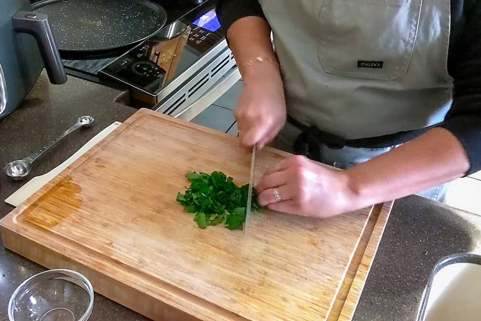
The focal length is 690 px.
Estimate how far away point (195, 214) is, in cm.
115.7
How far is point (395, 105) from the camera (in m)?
1.24
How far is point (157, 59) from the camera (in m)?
1.56
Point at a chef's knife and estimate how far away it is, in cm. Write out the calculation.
Position in the image: (249, 195)
Edges: (245, 238), (254, 145)
Span in pixels = √((254 - 245)² + (238 - 145)²) = 93 px
Real span ≈ 15.9 cm
Distance = focal length × real span / span in pixels = 690 × 15.9 / 93 = 118.0 cm
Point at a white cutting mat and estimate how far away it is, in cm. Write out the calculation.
Position in the image: (56, 170)
Edges: (8, 203), (119, 122)
Span in pixels = √((119 - 8)² + (203 - 122)²) = 137 px
Real span ≈ 24.6 cm
Distance = focal length × real span / span in pixels = 690 × 24.6 / 137 = 123.9 cm
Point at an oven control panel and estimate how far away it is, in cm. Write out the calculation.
Position in the image: (167, 53)
Edges: (117, 79), (218, 23)
Span in pixels = √((218 - 117)² + (79 - 23)²) = 115 px
Real span ≈ 26.8 cm
Distance = focal length × real span / span in pixels = 690 × 26.8 / 115 = 160.8 cm
